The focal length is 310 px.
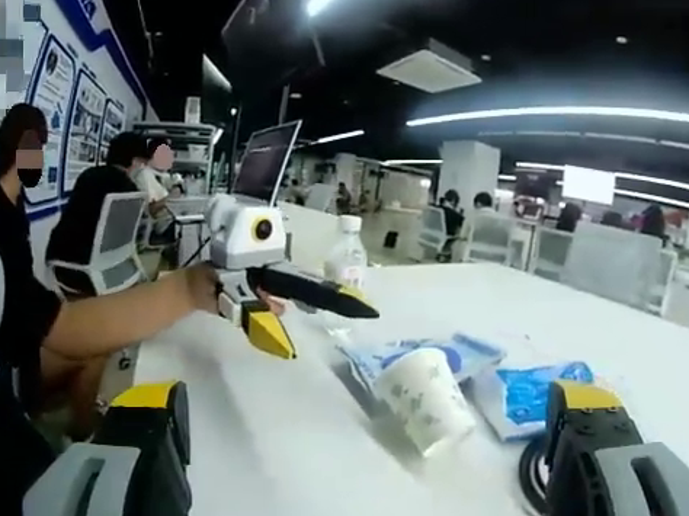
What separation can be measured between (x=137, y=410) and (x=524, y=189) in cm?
419.5

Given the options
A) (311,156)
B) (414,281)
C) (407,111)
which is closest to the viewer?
(414,281)

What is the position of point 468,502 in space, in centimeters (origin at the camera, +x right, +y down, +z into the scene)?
(9.7, 20.0, 17.7)

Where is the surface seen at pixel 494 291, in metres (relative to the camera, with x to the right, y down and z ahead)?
(0.408, 0.093, 0.767)

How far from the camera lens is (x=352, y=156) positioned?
5594 mm

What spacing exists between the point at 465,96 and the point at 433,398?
4.676 m

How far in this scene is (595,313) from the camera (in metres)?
0.616

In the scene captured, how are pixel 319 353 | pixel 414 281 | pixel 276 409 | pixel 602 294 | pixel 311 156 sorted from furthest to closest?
pixel 311 156 → pixel 602 294 → pixel 414 281 → pixel 319 353 → pixel 276 409

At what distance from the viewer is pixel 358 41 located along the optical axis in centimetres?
289.9

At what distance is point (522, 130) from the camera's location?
455.0cm

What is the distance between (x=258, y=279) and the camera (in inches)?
13.17

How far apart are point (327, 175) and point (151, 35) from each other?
3973 millimetres

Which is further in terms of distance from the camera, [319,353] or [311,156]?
[311,156]

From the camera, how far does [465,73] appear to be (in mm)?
2806

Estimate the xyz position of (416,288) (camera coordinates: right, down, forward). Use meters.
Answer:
(0.176, 0.075, 0.741)

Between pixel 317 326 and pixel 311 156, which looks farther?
pixel 311 156

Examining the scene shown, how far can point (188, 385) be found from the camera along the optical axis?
0.964 ft

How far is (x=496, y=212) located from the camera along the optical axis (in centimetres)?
291.1

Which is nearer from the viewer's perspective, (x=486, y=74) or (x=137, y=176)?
(x=137, y=176)

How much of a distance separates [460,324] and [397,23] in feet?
10.265

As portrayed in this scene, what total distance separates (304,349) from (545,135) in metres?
5.965

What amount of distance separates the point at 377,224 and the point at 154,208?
397.2cm

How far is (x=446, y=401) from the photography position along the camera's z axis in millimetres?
221
